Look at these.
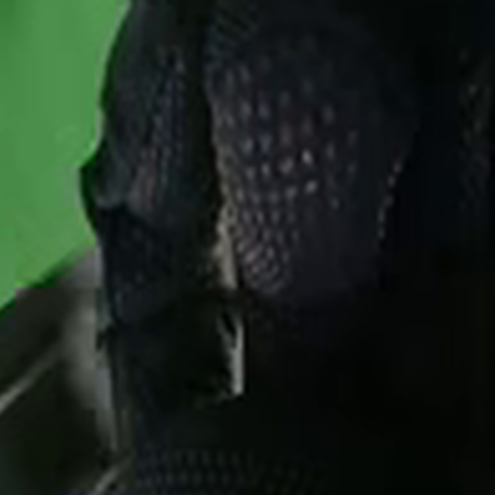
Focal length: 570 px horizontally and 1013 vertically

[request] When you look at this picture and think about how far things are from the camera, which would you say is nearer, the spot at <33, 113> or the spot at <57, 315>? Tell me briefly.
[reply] Closer: the spot at <33, 113>
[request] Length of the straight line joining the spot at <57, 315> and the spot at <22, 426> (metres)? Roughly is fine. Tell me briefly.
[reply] Close to 0.3 m.
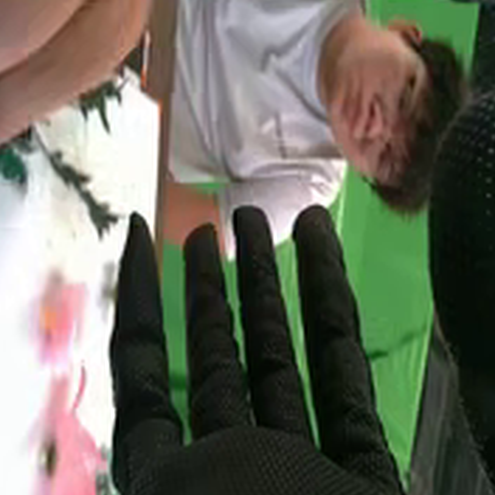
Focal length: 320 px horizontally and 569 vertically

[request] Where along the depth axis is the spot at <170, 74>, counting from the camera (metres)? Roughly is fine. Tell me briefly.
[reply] That's 0.5 m.
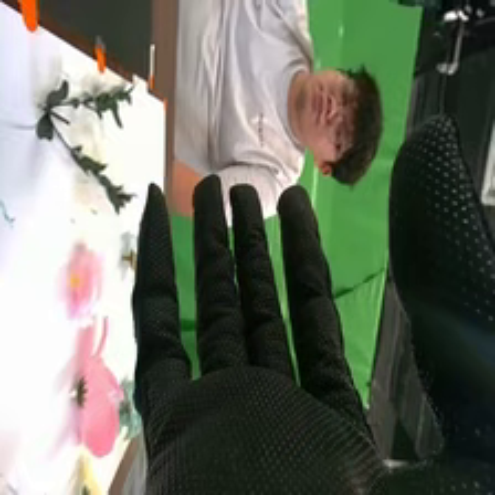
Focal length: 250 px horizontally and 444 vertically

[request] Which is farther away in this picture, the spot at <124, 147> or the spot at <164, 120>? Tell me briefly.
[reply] The spot at <164, 120> is further away.
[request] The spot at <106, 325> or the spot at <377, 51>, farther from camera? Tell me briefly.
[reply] The spot at <377, 51>, by depth.
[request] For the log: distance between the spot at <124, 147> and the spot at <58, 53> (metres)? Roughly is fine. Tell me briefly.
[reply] Approximately 0.1 m.
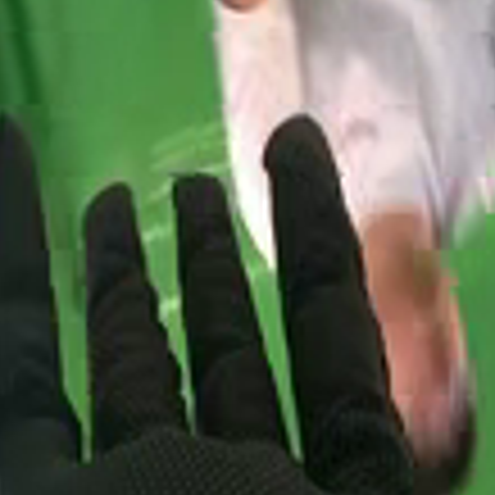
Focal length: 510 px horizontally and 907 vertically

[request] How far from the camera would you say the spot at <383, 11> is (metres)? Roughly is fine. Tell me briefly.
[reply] The depth is 0.7 m.
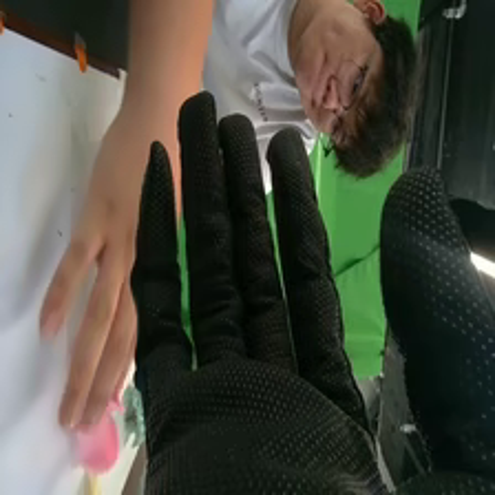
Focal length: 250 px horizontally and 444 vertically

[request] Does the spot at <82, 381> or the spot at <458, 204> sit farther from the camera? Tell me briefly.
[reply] The spot at <458, 204> is the more distant one.
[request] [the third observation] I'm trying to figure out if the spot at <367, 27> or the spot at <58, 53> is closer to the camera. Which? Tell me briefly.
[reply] The spot at <58, 53> is in front.
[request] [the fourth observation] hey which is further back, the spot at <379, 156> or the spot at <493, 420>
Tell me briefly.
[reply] The spot at <493, 420> is further away.
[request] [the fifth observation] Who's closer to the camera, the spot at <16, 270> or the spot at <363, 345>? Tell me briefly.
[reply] Looks like the spot at <16, 270>.
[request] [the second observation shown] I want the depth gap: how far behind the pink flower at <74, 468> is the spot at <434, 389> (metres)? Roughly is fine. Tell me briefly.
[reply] Depth difference is 2.6 m.
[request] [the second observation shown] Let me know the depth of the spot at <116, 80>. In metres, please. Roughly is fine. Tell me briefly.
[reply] It's roughly 0.3 m from the lens.
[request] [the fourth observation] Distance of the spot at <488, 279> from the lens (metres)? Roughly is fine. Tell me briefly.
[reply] About 1.4 m from the camera.
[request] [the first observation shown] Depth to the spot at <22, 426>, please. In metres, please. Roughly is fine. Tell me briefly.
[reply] Its depth is about 3.0 m.
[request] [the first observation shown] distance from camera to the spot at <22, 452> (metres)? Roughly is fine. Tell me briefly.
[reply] Maybe 3.0 m.
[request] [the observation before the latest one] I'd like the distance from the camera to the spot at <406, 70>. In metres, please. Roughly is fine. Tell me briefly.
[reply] Its depth is about 0.7 m.
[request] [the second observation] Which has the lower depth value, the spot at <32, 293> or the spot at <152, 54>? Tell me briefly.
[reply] The spot at <32, 293> is in front.
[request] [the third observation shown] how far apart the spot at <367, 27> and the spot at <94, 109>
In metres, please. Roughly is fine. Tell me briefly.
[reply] Just about 1.6 m.
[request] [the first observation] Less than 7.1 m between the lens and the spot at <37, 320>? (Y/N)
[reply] Y
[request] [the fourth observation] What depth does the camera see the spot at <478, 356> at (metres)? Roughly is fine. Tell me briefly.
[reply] About 1.5 m.
